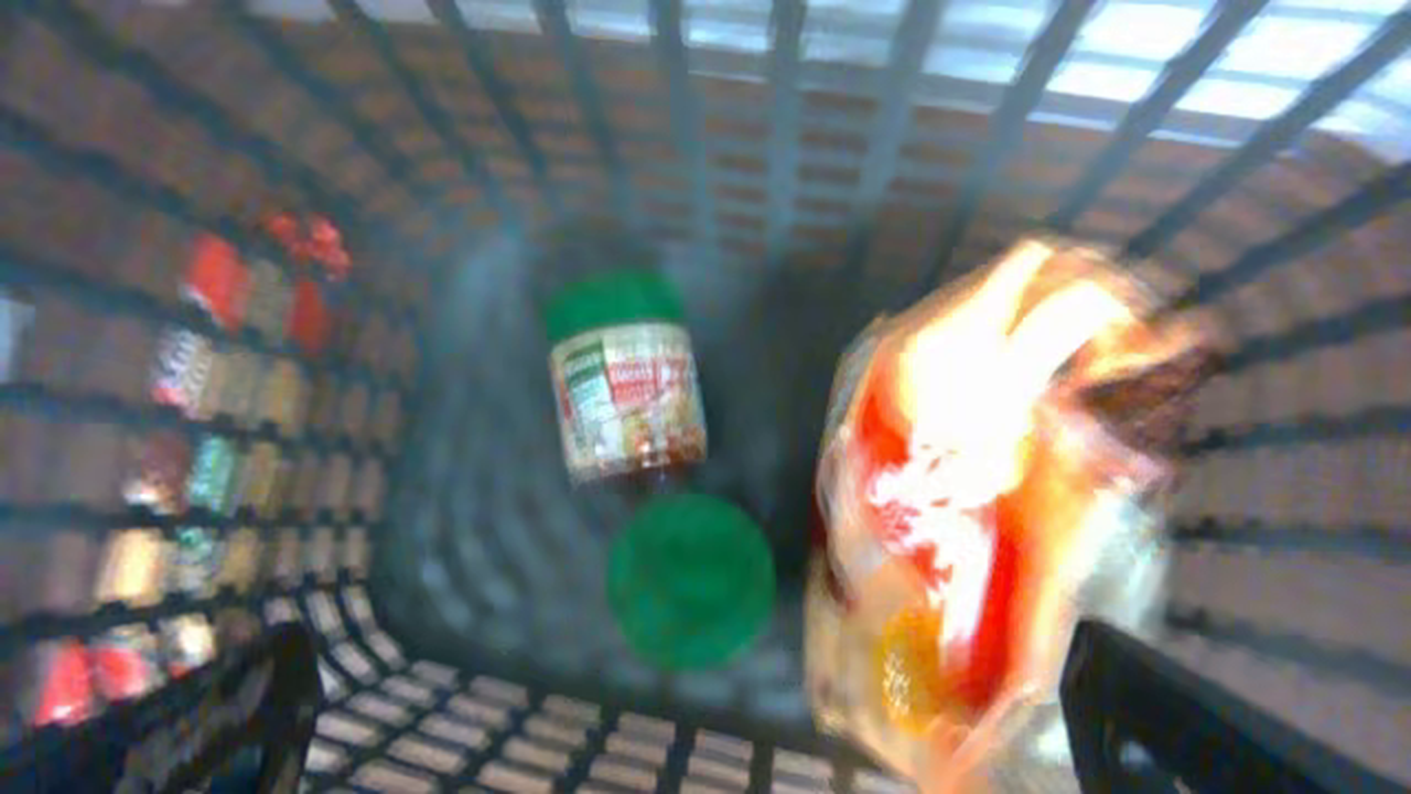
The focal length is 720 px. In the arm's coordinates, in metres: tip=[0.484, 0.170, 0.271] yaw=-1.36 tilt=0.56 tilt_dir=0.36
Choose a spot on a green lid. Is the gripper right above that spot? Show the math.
Green lid: pixel (688, 563)
Spot straight below the gripper: (745, 545)
Offset right in the image ≈ -0.022 m
Offset up in the image ≈ -0.008 m
Image right, in the arm's axes = (cos(yaw), sin(yaw)) = (cos(-1.36), sin(-1.36)) = (0.209, -0.978)
Image up, in the arm's axes = (-sin(yaw), cos(yaw)) = (0.978, 0.209)
Move = offset right · image right + offset up · image up = -0.022 · (0.209, -0.978) + (-0.008) · (0.978, 0.209) = (-0.012, 0.020) m
Goal = tip + move = (0.484, 0.170) + (-0.012, 0.020) = (0.472, 0.190) m
Length of the move = √((-0.012)² + 0.020²) = 0.023 m
Lined up (within 0.02 m)? 0.023 ≥ 0.02, so no
